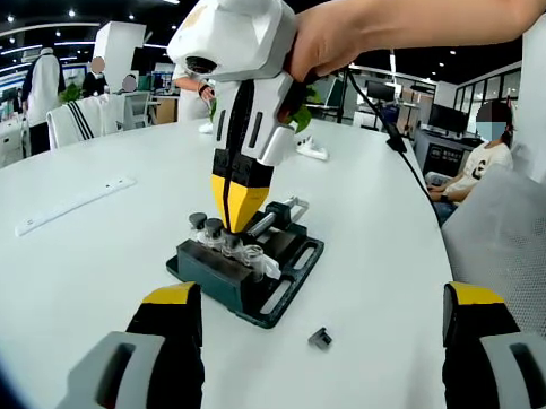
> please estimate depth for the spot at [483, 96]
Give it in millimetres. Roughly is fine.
Approx. 2886 mm.
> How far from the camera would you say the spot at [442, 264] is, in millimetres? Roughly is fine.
Approx. 267 mm.
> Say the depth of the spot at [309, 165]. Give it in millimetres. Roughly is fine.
Approx. 645 mm.
